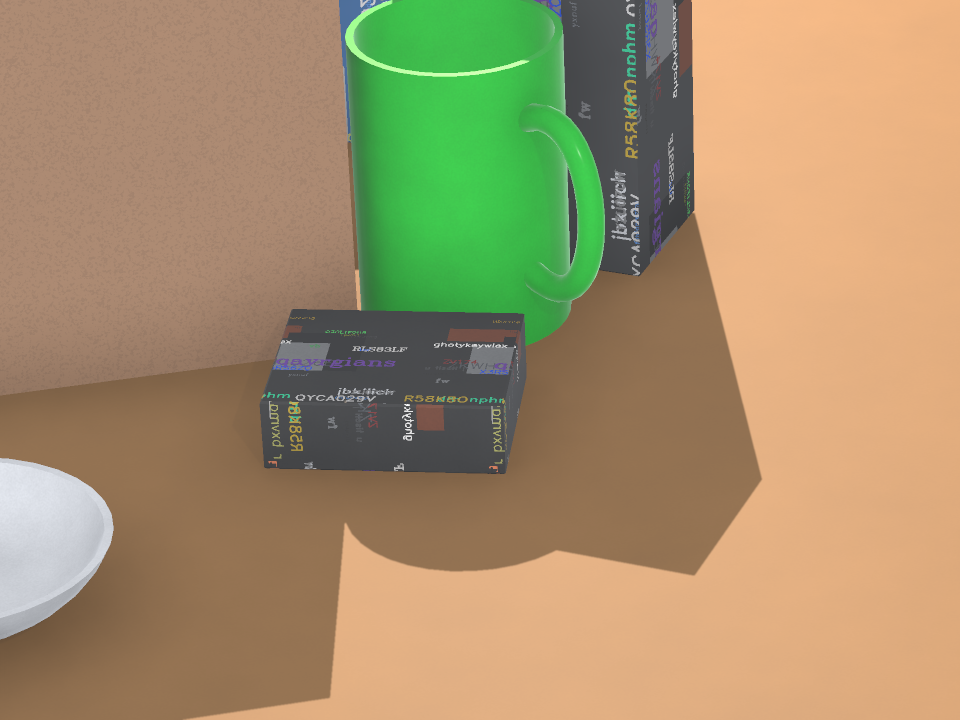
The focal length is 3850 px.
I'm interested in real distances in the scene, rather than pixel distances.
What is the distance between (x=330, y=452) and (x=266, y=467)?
0.079 ft

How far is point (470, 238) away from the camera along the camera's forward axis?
1.406 m

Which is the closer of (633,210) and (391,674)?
(391,674)

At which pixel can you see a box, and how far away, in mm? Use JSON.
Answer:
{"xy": [395, 391], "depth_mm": 1350}

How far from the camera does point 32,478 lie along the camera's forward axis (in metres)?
1.316

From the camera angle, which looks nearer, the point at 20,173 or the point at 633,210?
the point at 20,173

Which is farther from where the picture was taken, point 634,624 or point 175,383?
point 175,383

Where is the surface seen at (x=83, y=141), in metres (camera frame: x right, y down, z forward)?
(-0.142, -0.078, 1.376)

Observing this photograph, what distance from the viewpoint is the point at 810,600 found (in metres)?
1.269

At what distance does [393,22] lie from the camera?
143.9 cm

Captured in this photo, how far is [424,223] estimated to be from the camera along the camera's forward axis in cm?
140.5

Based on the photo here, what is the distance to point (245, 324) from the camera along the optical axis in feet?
4.670

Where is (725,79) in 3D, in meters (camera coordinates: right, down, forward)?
(0.104, -0.119, 1.640)

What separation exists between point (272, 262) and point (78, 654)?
0.212 metres

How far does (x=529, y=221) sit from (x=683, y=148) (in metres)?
0.115

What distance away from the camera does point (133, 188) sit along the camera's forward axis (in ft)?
4.556

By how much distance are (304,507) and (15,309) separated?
0.144 m

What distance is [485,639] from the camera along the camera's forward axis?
4.119 feet
